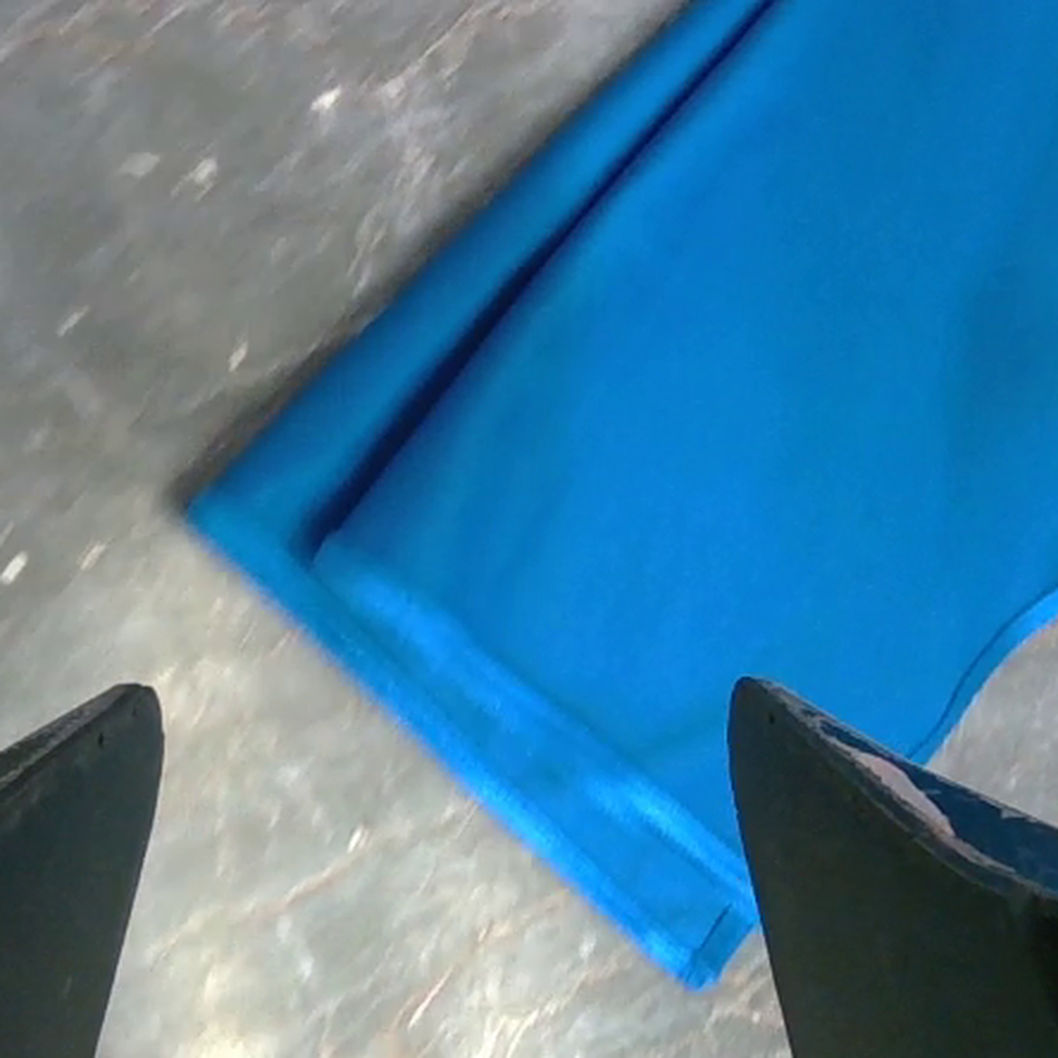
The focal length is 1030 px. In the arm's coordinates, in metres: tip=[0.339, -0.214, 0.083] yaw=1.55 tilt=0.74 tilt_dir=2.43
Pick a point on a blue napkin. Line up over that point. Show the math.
Blue napkin: at (749, 427)
Where the gripper would land: (266, 571)
Offset right in the image ≈ 0.130 m
Offset up in the image ≈ 0.016 m
Image right, in the arm's axes = (cos(yaw), sin(yaw)) = (cos(1.55), sin(1.55)) = (0.021, 1.000)
Image up, in the arm's axes = (-sin(yaw), cos(yaw)) = (-1.000, 0.021)
Move = offset right · image right + offset up · image up = 0.130 · (0.021, 1.000) + 0.016 · (-1.000, 0.021) = (-0.013, 0.130) m
New position = tip + move = (0.339, -0.214) + (-0.013, 0.130) = (0.326, -0.084) m
Distance to move = √((-0.013)² + 0.130²) = 0.131 m
Already lined up (within 0.02 m)? 0.131 ≥ 0.02, so no
